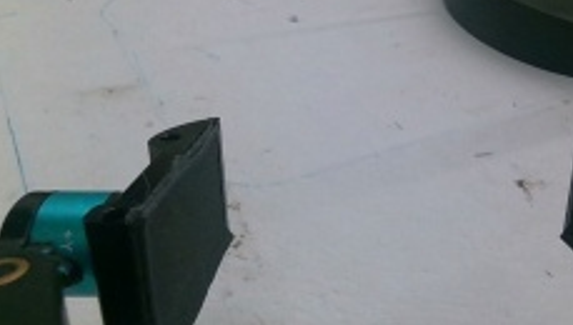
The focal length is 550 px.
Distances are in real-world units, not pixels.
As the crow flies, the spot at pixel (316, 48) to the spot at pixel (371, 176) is 9.6 centimetres.
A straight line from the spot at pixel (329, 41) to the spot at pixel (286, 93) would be 5.5 centimetres long.
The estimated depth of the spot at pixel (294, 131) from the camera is 23.0 centimetres.
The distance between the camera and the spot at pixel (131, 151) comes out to 21.6 centimetres.
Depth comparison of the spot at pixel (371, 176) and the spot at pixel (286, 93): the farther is the spot at pixel (286, 93).
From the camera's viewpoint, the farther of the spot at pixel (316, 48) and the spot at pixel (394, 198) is the spot at pixel (316, 48).
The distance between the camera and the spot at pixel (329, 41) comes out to 28.8 centimetres.
